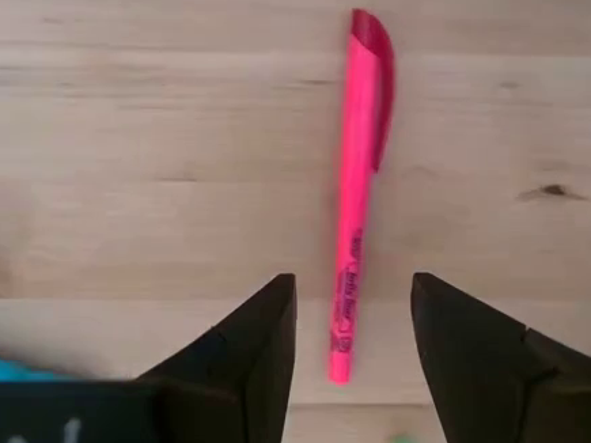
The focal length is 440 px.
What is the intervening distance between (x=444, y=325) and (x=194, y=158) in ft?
0.379

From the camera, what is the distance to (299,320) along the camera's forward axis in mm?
178

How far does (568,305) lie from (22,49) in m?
0.231

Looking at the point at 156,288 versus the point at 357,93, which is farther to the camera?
the point at 156,288

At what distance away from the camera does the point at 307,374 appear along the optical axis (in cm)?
18.3

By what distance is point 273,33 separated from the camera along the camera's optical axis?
15.8 cm

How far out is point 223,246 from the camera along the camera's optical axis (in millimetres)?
174

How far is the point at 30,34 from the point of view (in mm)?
161

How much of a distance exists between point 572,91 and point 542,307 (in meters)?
0.085

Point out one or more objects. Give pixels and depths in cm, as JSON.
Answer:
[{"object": "pink marker", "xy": [360, 188], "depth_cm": 15.8}]

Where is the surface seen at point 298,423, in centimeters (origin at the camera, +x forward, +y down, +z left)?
(18.8, 8.6, -0.1)

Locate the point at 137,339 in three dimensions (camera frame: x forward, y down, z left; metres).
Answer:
(0.182, 0.048, 0.064)

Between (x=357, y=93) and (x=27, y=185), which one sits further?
(x=27, y=185)

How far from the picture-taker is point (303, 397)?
18.5 centimetres

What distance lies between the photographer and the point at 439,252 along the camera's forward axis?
0.171 metres

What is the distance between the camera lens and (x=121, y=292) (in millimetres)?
179

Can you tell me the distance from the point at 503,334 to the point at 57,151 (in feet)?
0.539
